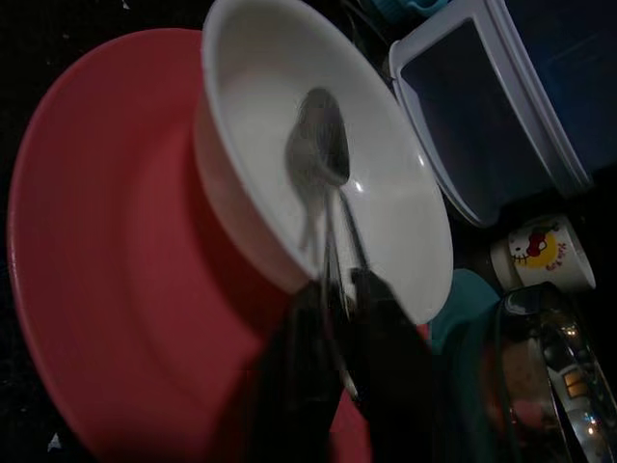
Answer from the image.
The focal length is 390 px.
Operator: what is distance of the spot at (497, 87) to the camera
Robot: 34.3 cm, roughly.
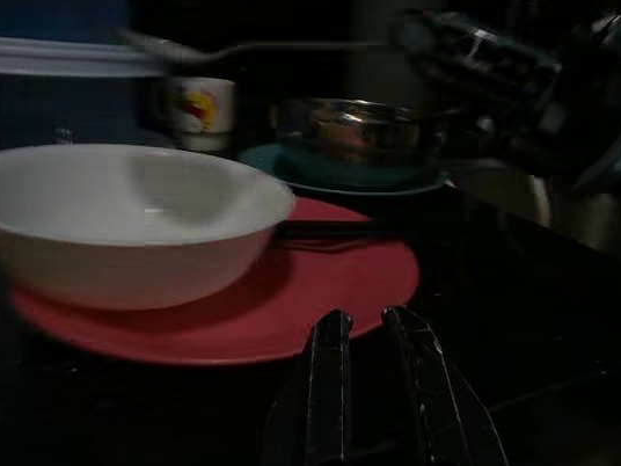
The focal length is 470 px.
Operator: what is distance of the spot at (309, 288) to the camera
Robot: 26.3 cm, roughly.
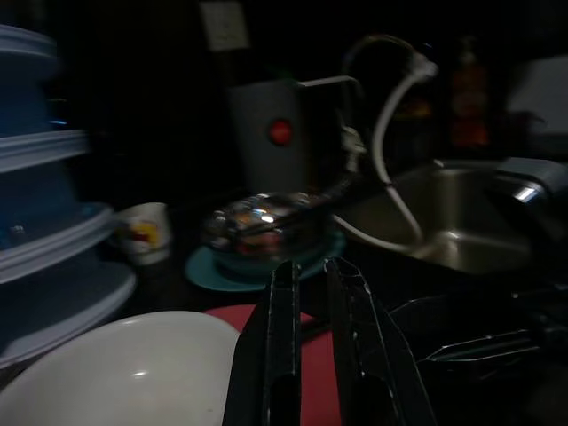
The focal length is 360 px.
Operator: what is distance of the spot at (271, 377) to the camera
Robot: 6.4 cm, roughly.
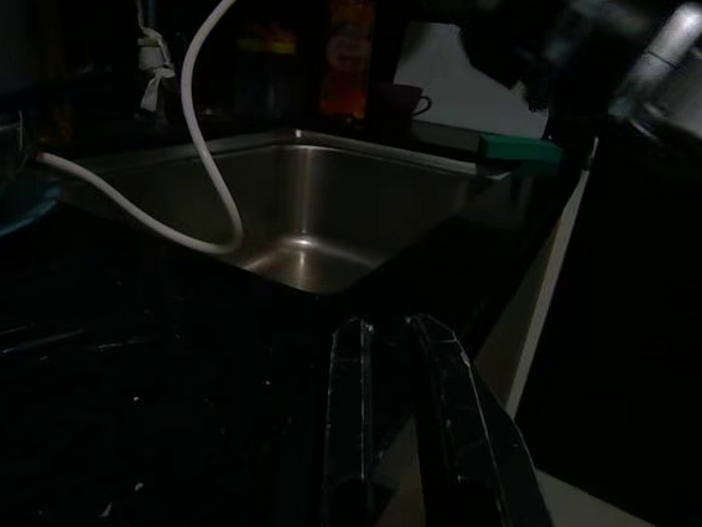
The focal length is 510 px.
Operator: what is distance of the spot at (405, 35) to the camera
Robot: 98.1 cm, roughly.
